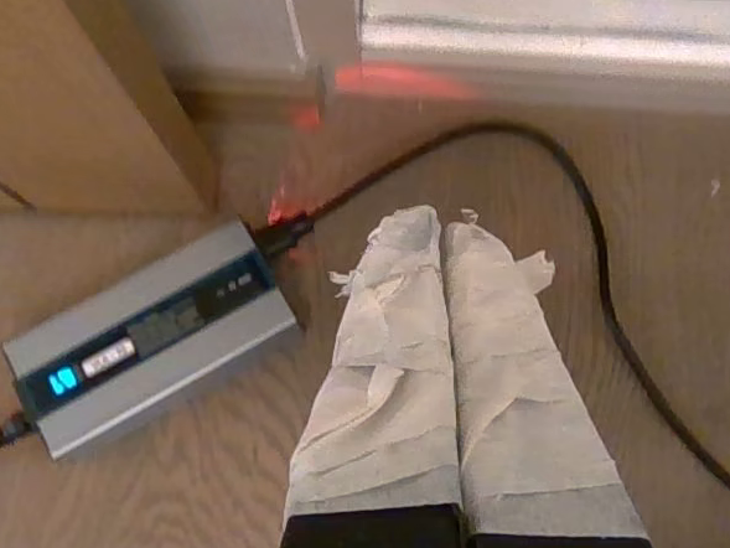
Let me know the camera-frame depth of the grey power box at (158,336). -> 66.0 cm
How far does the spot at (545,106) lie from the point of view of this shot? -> 76.1 cm
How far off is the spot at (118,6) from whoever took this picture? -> 46.4 cm
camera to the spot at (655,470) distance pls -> 67.7 cm
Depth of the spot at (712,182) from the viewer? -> 74.0 cm
